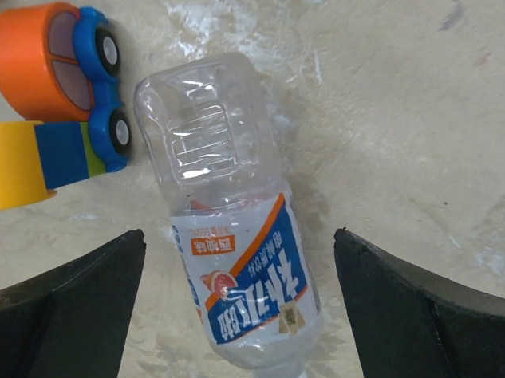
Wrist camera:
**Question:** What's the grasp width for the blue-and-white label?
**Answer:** Approximately 58 mm.

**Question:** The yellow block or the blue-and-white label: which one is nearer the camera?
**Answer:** The yellow block.

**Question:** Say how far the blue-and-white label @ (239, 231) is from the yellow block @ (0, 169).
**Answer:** Approximately 96 mm.

